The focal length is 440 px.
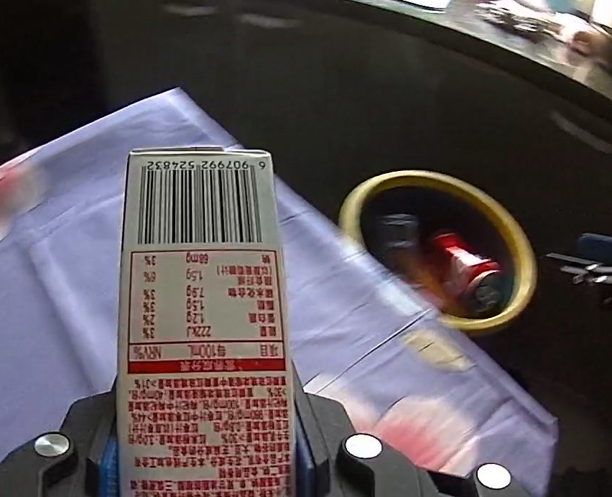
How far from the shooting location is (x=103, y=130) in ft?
1.420

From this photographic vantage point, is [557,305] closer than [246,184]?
No

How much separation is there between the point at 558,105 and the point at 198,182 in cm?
73.5

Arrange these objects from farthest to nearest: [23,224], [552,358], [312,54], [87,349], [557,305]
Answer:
[552,358] > [557,305] > [312,54] > [23,224] > [87,349]

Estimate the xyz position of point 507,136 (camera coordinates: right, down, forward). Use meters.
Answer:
(0.369, -0.194, 0.717)

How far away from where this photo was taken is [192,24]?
83.4 cm

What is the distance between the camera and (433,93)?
0.733 metres

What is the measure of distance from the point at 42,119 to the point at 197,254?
5.177ft

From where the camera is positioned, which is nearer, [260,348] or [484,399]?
[260,348]

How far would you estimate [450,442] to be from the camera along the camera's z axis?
28.0cm

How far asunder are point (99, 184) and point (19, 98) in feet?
4.285

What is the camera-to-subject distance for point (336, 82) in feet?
2.631

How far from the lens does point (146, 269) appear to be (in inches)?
3.66

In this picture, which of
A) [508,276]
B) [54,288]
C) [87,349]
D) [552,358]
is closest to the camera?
[87,349]

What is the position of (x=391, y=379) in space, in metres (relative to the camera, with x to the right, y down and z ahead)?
(0.065, 0.093, 0.309)

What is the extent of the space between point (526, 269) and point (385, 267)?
0.574 ft

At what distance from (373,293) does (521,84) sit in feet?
1.718

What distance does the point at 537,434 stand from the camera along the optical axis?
0.286m

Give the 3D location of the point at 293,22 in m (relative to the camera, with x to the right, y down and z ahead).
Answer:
(-0.006, -0.418, 0.750)

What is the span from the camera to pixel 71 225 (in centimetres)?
36.4

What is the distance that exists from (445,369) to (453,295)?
20.0cm

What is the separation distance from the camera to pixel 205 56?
883 mm

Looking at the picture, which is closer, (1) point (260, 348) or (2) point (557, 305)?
(1) point (260, 348)
